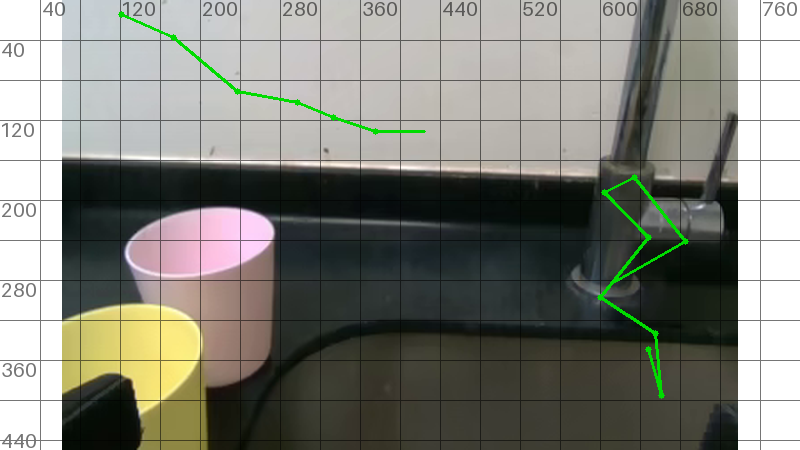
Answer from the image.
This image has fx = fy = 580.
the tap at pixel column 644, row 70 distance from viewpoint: 36.2cm
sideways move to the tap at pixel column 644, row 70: 13.4cm to the right
